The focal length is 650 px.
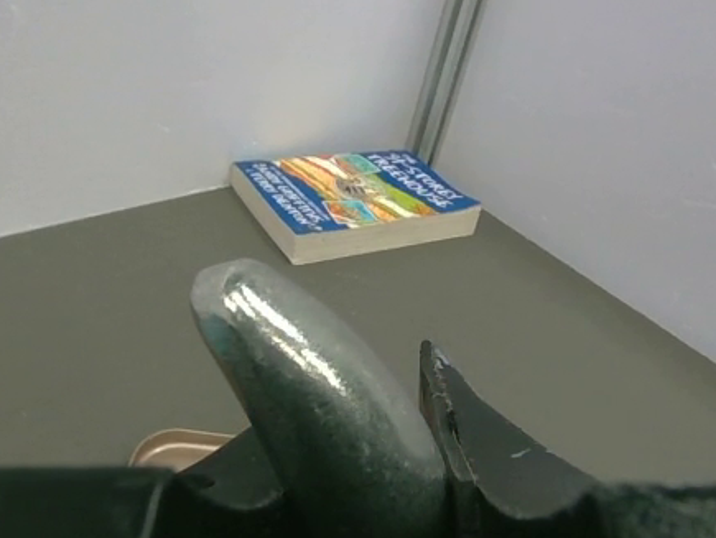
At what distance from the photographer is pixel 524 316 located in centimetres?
53.3

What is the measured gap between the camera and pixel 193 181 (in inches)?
22.61

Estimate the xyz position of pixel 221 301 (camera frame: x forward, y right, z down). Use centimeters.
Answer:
(6.3, -1.3, 0.3)

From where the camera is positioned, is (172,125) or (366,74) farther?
(366,74)

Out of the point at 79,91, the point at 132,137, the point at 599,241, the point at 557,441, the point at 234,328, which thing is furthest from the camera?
the point at 599,241

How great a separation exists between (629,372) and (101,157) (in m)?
0.45

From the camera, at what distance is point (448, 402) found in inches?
4.15

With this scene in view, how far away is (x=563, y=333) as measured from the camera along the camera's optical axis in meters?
0.53

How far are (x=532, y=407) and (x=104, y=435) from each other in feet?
0.91

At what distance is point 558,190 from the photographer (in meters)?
0.65

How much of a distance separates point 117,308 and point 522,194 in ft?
1.40

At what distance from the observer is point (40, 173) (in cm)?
47.4

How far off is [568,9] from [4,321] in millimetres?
532

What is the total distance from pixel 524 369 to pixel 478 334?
0.04m

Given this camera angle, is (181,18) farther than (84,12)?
Yes

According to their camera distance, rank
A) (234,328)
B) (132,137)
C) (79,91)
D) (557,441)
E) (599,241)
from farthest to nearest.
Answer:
(599,241) → (132,137) → (79,91) → (557,441) → (234,328)

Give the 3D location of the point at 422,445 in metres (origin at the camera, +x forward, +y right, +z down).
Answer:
(0.073, 0.007, 0.020)

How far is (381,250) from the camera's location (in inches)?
22.33

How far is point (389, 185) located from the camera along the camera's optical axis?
614 mm

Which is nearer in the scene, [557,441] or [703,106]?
[557,441]

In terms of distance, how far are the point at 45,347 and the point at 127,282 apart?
0.08 meters

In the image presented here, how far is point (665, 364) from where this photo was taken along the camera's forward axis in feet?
1.71

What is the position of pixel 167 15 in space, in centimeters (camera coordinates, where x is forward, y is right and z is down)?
(47.2, -13.8, -18.4)
